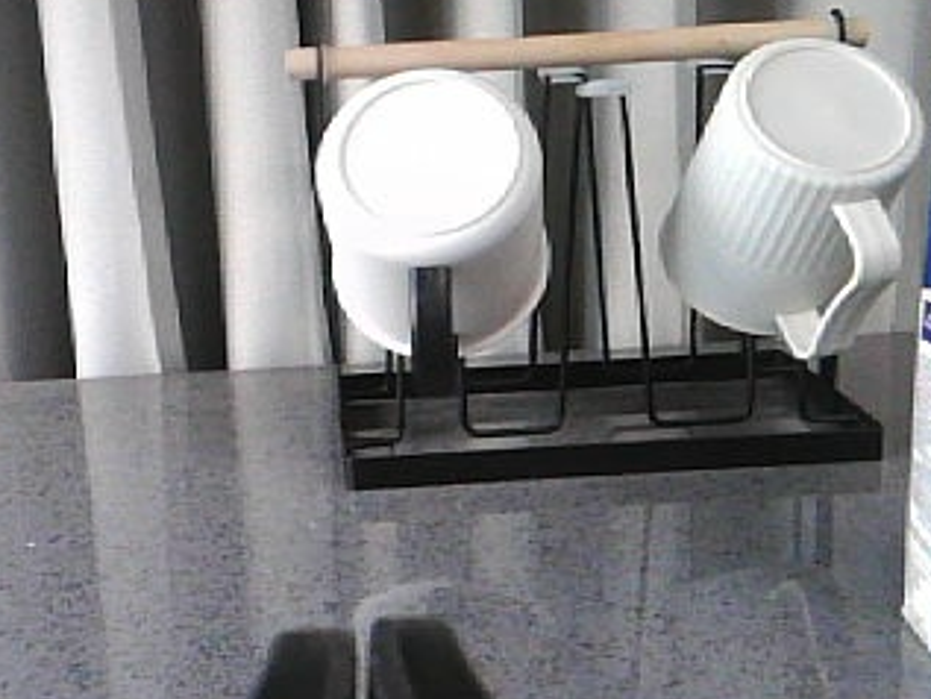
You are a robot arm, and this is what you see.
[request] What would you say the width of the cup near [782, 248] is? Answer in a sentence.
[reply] For the cup near [782, 248], the width is 83mm.
